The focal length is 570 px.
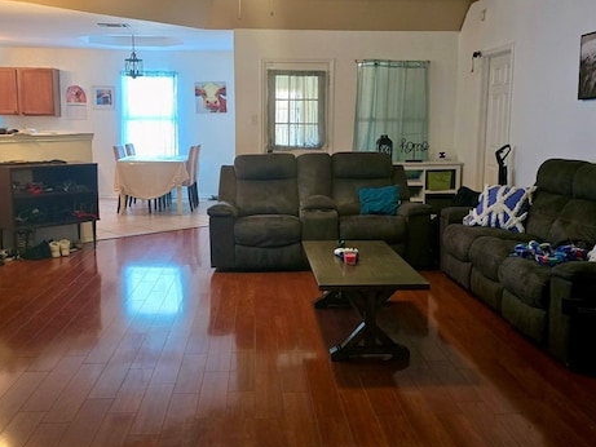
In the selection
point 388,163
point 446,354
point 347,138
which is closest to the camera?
point 446,354

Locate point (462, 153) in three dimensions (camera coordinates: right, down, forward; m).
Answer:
(1.95, -0.84, 6.74)

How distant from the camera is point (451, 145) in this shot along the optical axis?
695 centimetres

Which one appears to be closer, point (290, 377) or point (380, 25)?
point (290, 377)

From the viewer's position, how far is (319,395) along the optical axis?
2.75 metres

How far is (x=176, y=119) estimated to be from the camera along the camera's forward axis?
9.08 metres

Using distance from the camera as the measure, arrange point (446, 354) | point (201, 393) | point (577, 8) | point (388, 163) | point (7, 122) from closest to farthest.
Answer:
1. point (201, 393)
2. point (446, 354)
3. point (577, 8)
4. point (388, 163)
5. point (7, 122)

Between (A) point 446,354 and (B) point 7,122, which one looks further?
(B) point 7,122

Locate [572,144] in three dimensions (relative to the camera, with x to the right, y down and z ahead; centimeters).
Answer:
(215, -63, 448)

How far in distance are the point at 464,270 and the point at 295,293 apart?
130 cm

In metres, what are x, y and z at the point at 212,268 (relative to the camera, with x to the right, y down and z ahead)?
(-0.76, 0.39, 5.05)

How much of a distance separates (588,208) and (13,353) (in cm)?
369

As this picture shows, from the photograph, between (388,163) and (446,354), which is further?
(388,163)

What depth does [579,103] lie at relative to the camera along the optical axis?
4361 mm

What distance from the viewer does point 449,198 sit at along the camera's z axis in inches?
264

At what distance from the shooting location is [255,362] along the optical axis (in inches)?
122

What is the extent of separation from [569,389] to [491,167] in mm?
3625

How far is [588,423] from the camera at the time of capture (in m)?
2.53

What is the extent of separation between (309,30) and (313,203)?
2.51 metres

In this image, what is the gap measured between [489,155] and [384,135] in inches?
49.5

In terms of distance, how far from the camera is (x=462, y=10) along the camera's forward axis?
649cm

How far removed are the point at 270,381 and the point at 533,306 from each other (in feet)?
5.13

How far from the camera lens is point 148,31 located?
6903mm
